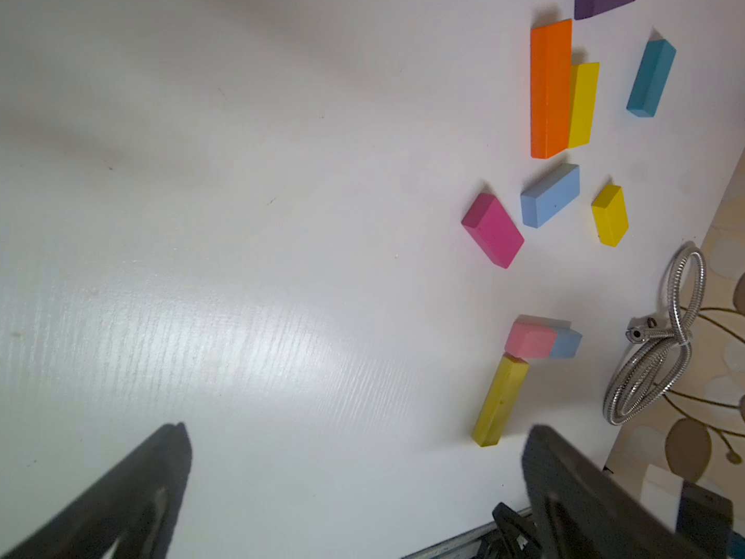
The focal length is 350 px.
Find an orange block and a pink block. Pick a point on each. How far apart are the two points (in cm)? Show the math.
Orange block: pixel (550, 38), depth ≈ 24.5 cm
Pink block: pixel (488, 222), depth ≈ 26.4 cm
Offset in the image plane ≈ 12.7 cm
Depth offset = 26.4 − 24.5 = 1.9 cm
Straight-line distance = √(offset in the image plane² + depth offset²) = √(12.7² + 1.9²) = 12.8 cm
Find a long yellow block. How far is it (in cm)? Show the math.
Pixel: (512, 369)
Edge pixels: (481, 446), (516, 359)
Span in the image = √((516 − 481)² + (446 − 359)²) = 94 px
Actual span ≈ 9.2 cm
Depth = focal length × actual span / span in the image = 350 × 9.2 / 94 = 34.3 cm
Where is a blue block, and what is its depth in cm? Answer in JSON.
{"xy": [657, 57], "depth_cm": 32.3}
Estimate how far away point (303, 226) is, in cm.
20.2
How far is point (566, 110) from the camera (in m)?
0.27
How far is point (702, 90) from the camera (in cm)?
41.8
